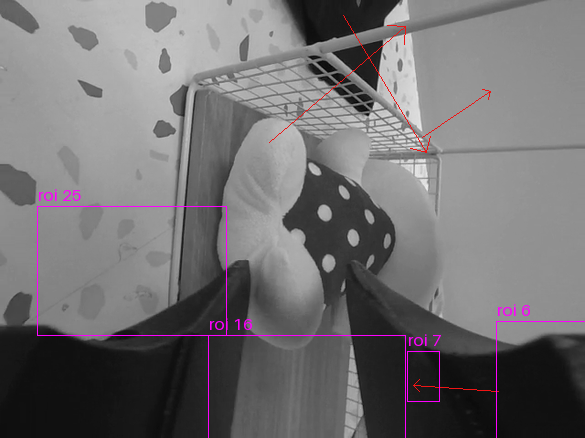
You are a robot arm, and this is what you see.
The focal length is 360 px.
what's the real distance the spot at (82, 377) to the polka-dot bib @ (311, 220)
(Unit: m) 0.128
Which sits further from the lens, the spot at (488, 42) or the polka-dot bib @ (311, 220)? spot at (488, 42)
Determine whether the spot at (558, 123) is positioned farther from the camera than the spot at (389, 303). yes
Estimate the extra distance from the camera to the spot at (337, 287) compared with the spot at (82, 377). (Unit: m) 0.132
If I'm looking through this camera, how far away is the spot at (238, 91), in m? 0.203
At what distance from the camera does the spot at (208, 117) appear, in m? 0.185
